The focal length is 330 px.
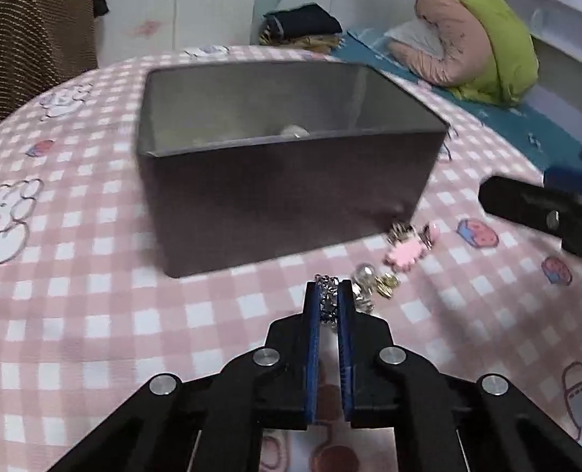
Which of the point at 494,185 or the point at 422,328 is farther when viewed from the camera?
the point at 422,328

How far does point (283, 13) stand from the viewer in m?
1.186

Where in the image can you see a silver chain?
(328, 301)

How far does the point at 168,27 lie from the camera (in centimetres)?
117.0

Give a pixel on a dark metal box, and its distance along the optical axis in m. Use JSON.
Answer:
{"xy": [273, 185], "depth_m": 0.130}

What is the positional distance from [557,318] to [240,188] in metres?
0.189

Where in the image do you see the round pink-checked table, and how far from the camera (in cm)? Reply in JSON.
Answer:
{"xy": [57, 320], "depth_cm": 12.3}

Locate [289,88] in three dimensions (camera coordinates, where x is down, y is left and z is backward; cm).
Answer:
(-9.3, 0.2, -19.6)

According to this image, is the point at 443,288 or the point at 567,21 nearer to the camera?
the point at 443,288

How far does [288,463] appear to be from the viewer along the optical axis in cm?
10.0

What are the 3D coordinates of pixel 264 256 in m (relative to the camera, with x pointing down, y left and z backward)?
(0.010, 0.013, -0.161)

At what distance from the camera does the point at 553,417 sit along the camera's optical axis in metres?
0.105

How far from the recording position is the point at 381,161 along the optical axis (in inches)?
5.55

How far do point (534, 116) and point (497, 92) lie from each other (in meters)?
0.304

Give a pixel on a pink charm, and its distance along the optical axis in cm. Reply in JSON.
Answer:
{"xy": [406, 253], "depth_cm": 16.7}

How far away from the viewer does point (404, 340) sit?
13.8cm

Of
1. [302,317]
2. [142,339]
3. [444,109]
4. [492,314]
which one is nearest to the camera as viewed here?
[302,317]

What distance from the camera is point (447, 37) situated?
1104 millimetres

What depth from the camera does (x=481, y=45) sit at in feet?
3.338

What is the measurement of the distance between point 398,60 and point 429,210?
1.438 metres

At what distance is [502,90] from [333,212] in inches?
56.12
